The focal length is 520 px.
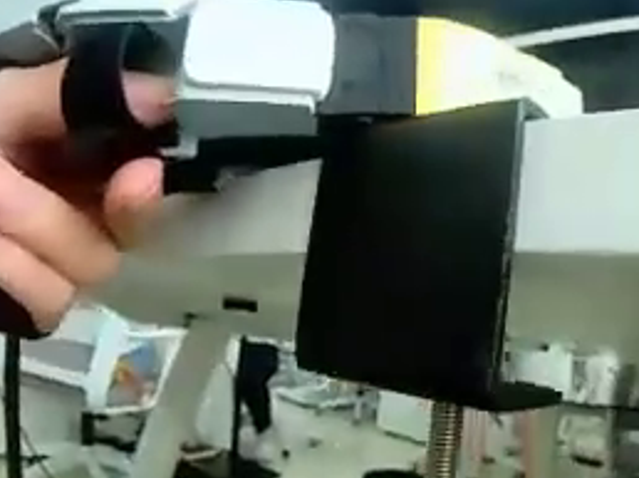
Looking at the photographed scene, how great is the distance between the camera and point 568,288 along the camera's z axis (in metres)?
0.095

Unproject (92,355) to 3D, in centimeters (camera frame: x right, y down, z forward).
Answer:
(-66.1, 30.6, 137.2)

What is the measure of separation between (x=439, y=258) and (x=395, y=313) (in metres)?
0.013

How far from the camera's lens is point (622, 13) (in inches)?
110.15

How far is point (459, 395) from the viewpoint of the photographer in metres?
0.078

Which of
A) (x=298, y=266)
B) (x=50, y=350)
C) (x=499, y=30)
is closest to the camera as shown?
(x=298, y=266)

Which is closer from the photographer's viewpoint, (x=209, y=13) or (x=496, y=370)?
(x=496, y=370)

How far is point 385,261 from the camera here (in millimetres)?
96

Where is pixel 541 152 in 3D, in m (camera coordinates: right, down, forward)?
(0.035, -0.015, 0.079)

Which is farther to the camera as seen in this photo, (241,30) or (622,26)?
(622,26)

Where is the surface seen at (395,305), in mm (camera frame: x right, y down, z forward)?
(13, 12, 92)

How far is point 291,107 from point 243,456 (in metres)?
2.347

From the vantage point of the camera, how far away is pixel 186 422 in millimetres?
678

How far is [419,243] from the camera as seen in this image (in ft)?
0.298

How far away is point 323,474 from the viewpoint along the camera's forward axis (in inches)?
87.89

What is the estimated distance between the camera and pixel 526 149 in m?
0.081

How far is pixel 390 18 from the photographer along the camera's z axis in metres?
0.110

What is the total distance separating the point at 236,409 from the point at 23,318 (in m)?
2.174

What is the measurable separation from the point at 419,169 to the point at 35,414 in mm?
1900

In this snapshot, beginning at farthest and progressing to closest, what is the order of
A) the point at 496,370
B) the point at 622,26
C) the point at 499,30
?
the point at 499,30, the point at 622,26, the point at 496,370

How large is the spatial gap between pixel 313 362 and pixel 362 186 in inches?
1.46

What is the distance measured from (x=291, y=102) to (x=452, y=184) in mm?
39

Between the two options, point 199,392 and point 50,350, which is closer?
point 199,392
